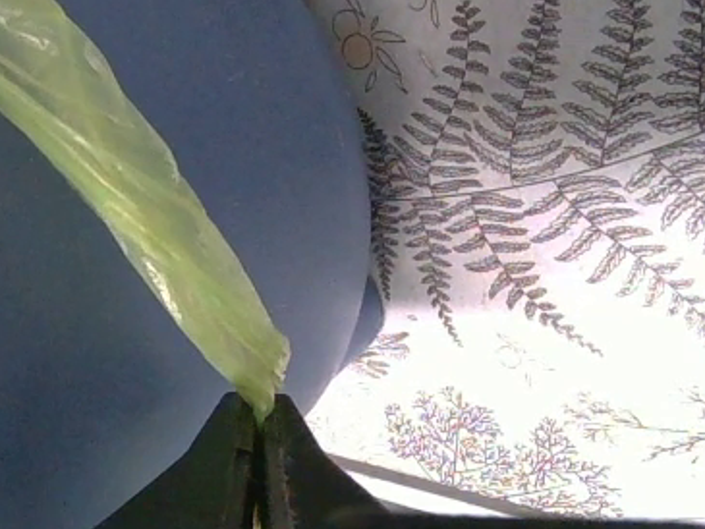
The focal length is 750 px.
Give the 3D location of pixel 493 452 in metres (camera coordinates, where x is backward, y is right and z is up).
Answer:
(-0.247, 0.045, -0.061)

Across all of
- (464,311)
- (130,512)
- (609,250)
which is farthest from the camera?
(464,311)

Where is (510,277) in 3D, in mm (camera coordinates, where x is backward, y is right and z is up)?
(-220, 44, -4)

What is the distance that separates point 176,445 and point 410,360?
0.112m

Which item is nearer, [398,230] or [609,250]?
[609,250]

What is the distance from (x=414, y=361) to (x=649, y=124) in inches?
4.16

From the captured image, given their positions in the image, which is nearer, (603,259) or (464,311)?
(603,259)

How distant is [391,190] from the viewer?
9.21 inches

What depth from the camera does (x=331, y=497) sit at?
3.52 inches

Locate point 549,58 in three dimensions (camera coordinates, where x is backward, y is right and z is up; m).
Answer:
(-0.193, 0.047, 0.050)

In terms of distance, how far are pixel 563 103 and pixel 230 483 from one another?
13.9cm

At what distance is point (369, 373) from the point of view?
26.8cm

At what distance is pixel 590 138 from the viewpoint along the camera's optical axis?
19.4 centimetres

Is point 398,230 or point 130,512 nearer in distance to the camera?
point 130,512

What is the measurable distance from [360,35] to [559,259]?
8.4cm

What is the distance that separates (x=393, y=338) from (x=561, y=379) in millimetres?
57

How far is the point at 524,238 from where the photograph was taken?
0.214 m

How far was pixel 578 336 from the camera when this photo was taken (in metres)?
0.215

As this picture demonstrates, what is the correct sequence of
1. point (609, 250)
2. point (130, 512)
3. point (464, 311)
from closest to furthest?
1. point (130, 512)
2. point (609, 250)
3. point (464, 311)

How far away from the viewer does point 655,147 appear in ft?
0.610

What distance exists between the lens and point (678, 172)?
0.185m

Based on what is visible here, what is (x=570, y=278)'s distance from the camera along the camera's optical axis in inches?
8.27
